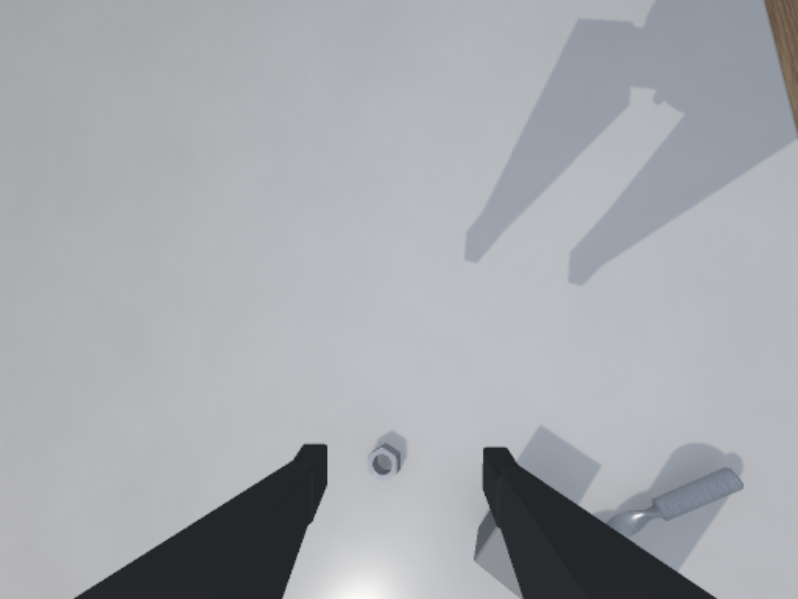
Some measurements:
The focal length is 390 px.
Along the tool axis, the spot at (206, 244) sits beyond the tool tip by 13.9 cm.
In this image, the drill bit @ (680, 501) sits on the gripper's right.
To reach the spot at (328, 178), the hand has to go left.
